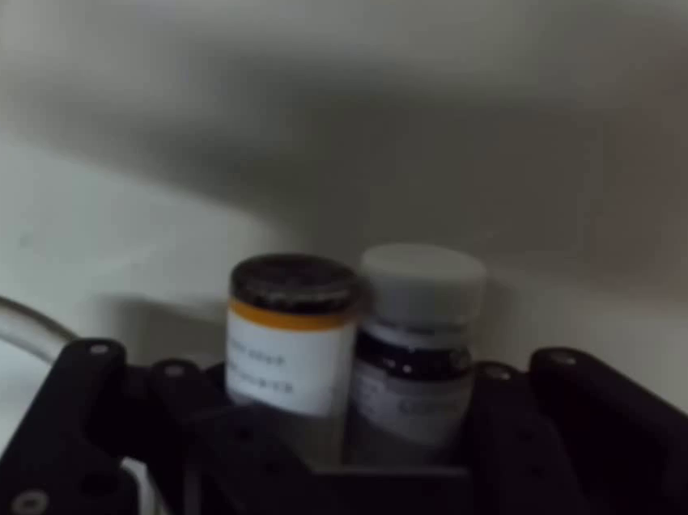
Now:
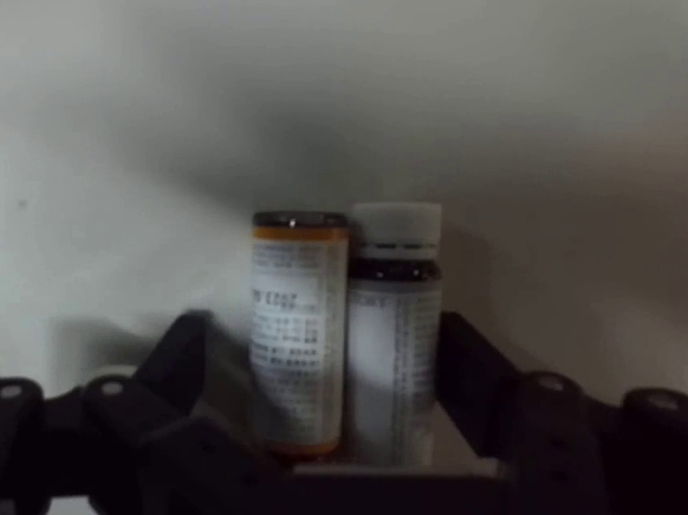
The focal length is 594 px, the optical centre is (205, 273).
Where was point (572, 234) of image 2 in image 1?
[583, 167]
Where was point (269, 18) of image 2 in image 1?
[302, 54]
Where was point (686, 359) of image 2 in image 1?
out of view
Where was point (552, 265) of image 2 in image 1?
[574, 198]
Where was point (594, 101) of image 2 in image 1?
[574, 53]
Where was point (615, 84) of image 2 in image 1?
[587, 35]
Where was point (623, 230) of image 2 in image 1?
[622, 153]
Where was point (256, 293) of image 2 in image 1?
moved
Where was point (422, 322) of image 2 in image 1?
moved
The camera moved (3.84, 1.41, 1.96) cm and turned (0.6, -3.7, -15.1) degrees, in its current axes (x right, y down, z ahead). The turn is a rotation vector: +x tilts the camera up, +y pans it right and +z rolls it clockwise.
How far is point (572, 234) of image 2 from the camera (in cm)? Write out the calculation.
Match in image 1: (583, 167)
Lens distortion: small
Corrected for the turn = (583, 167) rotated by (-0.6, 3.7, 15.1) degrees = (653, 280)
Parallax in x = 653 - 572 = 81 px
Pixels from centre = 653 - 205 = 448 px
Depth = (focal length × move right - pixels from centre × move ahead) / parallax = (594 × 3.84 - 448 × 1.96) / 81 = (2280.96 - 878.08) / 81 = 1402.88 / 81 = 17.3 cm
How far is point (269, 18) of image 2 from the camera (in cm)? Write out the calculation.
Match in image 1: (302, 54)
Lens distortion: small
Corrected for the turn = (302, 54) rotated by (-0.6, 3.7, 15.1) degrees = (395, 96)
Parallax in x = 395 - 269 = 126 px
Pixels from centre = 395 - 205 = 190 px
Depth = (focal length × move right - pixels from centre × move ahead) / parallax = (594 × 3.84 - 190 × 1.96) / 126 = (2280.96 - 372.4) / 126 = 1908.56 / 126 = 15.1 cm
